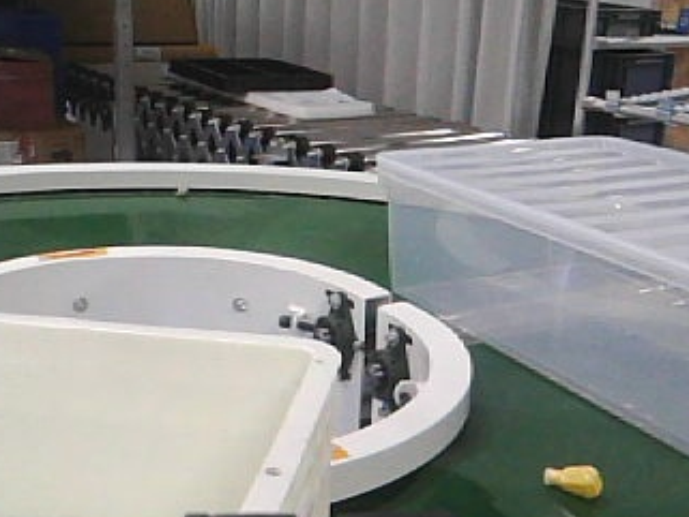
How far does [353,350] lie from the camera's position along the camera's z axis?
48.16 inches

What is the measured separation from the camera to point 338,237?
1602mm

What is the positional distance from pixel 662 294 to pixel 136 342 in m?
0.528

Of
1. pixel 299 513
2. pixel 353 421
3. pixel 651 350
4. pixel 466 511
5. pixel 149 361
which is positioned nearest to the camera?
pixel 299 513

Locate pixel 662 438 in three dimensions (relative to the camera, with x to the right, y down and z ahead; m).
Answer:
(0.282, 0.161, 0.949)

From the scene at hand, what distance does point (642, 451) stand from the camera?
3.055ft

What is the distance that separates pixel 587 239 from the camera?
0.979 m

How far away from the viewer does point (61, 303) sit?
1301 mm

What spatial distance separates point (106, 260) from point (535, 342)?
0.547 m

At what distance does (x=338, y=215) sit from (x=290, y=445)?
1309mm

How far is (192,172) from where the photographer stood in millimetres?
1862

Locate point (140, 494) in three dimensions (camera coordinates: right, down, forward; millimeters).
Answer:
(-110, 128, 566)

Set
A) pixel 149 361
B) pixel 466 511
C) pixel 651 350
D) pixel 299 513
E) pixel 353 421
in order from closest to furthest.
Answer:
pixel 299 513 < pixel 149 361 < pixel 466 511 < pixel 651 350 < pixel 353 421

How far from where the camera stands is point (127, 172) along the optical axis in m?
1.840

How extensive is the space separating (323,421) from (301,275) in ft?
2.656

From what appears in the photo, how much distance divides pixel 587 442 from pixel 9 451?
547mm

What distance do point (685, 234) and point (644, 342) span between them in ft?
0.383

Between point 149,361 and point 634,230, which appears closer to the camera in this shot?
point 149,361

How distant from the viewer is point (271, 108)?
295.6 cm

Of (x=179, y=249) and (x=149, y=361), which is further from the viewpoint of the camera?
(x=179, y=249)

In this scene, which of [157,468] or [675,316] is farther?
[675,316]

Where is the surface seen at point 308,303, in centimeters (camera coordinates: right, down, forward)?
(-4.3, 5.5, 128.2)

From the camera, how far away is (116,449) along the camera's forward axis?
1.843 feet
